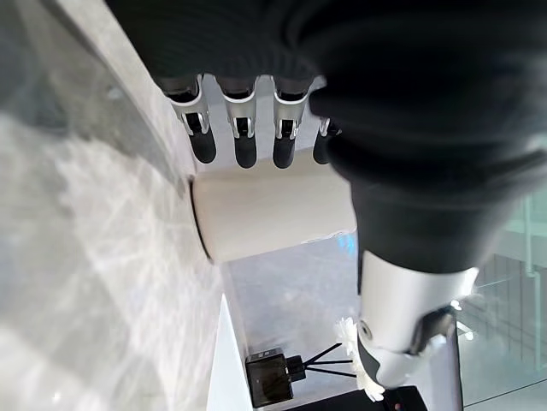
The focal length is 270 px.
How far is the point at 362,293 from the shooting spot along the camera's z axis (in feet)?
0.319

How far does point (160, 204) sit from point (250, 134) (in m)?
0.082

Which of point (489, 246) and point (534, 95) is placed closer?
point (534, 95)

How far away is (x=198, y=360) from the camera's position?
14.1 cm

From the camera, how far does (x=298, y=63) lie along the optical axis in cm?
6.6

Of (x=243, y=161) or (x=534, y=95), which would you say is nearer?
(x=534, y=95)

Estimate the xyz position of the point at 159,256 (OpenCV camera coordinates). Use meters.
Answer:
(-0.043, 0.012, 0.095)

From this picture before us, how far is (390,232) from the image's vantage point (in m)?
0.073

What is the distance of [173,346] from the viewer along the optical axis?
0.357 feet

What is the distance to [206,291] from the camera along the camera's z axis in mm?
195

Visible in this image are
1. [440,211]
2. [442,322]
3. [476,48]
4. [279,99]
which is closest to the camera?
[476,48]

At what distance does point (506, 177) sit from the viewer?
5.4 cm

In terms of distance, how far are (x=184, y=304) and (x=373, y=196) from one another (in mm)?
101

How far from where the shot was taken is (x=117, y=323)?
6.5cm

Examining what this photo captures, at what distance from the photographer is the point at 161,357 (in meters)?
0.098

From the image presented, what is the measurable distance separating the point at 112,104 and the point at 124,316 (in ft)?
0.190

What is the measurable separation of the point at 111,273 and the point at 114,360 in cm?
2.0

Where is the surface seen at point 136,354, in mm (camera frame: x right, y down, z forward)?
(-41, 38, 77)

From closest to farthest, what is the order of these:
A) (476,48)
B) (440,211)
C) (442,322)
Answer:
(476,48) < (440,211) < (442,322)

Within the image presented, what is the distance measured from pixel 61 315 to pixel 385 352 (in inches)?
3.70

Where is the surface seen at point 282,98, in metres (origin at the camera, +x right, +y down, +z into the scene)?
(0.001, -0.060, 0.131)

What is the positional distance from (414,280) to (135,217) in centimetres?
8.5

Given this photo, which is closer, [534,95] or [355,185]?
[534,95]
